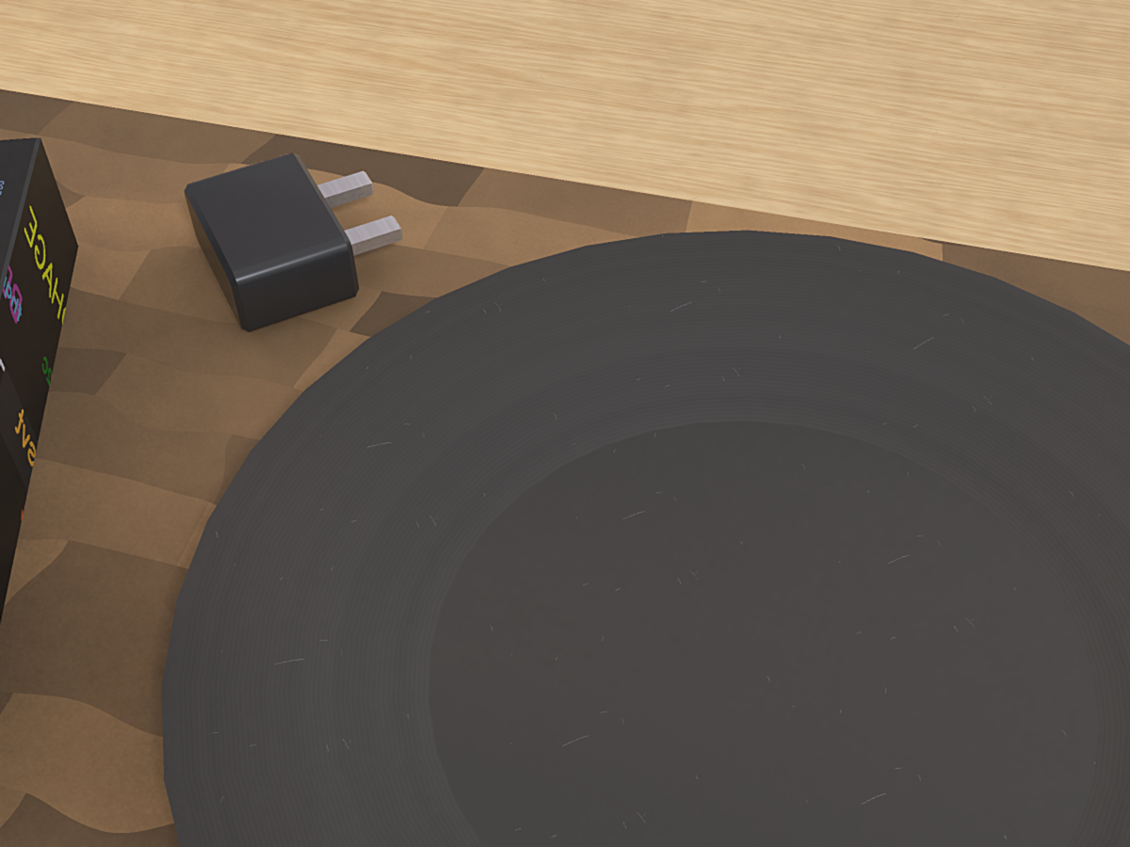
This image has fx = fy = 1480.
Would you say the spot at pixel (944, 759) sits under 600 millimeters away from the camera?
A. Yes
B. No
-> A. Yes
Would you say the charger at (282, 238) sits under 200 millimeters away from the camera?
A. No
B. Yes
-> A. No
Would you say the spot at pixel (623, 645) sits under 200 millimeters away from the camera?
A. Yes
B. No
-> B. No
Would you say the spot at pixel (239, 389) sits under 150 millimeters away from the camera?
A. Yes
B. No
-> B. No
